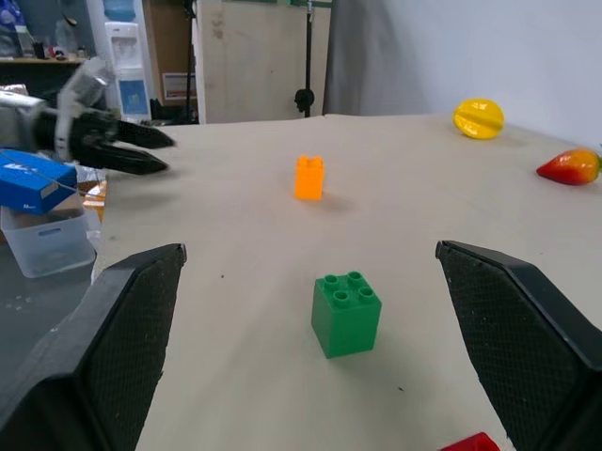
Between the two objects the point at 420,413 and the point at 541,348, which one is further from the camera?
the point at 420,413

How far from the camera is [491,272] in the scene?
0.08m

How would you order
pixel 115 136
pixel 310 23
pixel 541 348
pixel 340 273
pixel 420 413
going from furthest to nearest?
pixel 310 23
pixel 115 136
pixel 340 273
pixel 420 413
pixel 541 348

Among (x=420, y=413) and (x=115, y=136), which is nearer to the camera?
(x=420, y=413)

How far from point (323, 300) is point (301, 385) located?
0.160 feet

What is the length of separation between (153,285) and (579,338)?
79 millimetres

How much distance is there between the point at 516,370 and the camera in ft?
0.23

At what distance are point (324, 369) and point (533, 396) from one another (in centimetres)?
15.9

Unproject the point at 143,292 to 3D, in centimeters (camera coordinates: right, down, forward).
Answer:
(-3.1, 1.4, 7.5)

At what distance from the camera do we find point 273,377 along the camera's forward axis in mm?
207

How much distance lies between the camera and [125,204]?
38.7 cm

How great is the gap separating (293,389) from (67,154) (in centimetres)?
35.1

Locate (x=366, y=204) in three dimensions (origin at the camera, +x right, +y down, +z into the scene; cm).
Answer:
(7.6, -2.0, 40.9)

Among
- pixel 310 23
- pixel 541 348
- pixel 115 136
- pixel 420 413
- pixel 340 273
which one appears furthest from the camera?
pixel 310 23

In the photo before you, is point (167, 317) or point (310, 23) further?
point (310, 23)

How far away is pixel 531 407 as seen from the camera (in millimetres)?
66

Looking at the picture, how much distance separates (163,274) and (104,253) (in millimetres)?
256

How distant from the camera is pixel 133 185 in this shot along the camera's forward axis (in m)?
0.43

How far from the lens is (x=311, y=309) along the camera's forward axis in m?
0.26

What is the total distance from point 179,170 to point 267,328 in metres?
0.30

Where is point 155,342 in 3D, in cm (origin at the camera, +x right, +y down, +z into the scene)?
(-3.0, 2.6, 8.0)

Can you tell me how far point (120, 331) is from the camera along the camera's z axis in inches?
2.56

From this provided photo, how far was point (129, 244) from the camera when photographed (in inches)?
12.60
